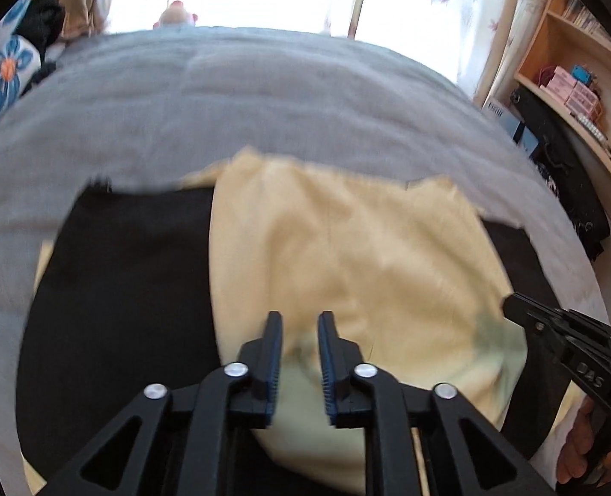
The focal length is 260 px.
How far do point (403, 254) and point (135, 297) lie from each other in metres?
0.18

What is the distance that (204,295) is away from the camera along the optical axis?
6.01 inches

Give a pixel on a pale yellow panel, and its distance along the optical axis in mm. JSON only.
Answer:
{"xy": [362, 255], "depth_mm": 172}

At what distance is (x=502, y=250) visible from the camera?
25.4 cm

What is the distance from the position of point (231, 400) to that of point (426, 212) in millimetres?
211

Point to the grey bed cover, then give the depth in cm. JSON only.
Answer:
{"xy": [254, 105], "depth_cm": 33.2}

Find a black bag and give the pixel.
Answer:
(563, 169)

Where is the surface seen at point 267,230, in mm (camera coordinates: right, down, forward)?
(-22, -10, 153)

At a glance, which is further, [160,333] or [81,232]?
[81,232]

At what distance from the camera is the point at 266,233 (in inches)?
6.00

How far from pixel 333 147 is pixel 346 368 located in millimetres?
278

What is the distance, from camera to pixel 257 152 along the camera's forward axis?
0.890ft

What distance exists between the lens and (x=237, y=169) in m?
0.19

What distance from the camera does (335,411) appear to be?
0.06 m

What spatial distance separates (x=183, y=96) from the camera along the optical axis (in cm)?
32.5

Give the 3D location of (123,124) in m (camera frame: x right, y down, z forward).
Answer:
(-0.244, -0.171, 0.267)

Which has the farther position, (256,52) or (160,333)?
(256,52)

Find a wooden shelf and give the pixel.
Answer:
(576, 84)

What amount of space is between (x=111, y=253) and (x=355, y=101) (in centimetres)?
42.5

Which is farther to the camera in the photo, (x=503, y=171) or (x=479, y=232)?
(x=503, y=171)

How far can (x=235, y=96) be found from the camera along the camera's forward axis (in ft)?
1.12
